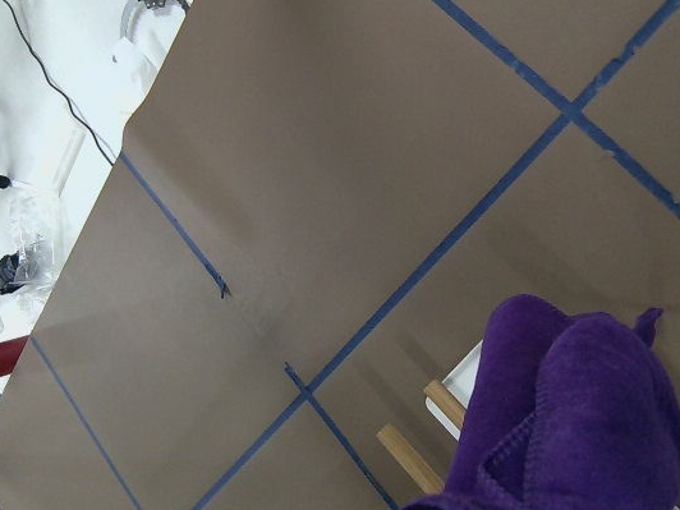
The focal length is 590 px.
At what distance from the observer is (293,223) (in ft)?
2.097

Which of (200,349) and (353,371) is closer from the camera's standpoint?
(353,371)

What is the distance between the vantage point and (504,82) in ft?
1.614

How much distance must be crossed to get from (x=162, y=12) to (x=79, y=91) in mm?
232

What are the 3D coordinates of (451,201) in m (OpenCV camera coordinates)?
(0.101, -0.049, 0.534)

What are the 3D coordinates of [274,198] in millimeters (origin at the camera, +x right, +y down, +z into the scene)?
(-72, -62, 649)

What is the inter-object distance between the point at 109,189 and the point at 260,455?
1.332 ft

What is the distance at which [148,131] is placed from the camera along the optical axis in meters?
0.743

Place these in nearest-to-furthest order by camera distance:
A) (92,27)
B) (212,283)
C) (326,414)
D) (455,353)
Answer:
(455,353) → (326,414) → (212,283) → (92,27)

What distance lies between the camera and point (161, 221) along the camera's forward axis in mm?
758

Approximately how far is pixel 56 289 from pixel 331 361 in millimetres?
513

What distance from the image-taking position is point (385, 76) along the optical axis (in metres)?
0.551

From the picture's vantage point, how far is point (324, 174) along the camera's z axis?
0.607 metres

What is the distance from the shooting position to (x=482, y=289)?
1.742ft

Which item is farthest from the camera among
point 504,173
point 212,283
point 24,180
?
point 24,180

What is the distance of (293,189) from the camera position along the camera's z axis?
2.074 feet

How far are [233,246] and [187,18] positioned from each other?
0.870ft

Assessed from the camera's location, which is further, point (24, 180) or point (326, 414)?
point (24, 180)

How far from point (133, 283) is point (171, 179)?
169mm

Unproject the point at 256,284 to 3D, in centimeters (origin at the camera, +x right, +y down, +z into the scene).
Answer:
(-9.7, 3.4, 68.3)

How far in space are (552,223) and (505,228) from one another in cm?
4.0

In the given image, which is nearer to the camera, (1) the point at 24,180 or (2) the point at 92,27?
(2) the point at 92,27

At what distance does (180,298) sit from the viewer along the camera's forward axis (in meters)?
0.759
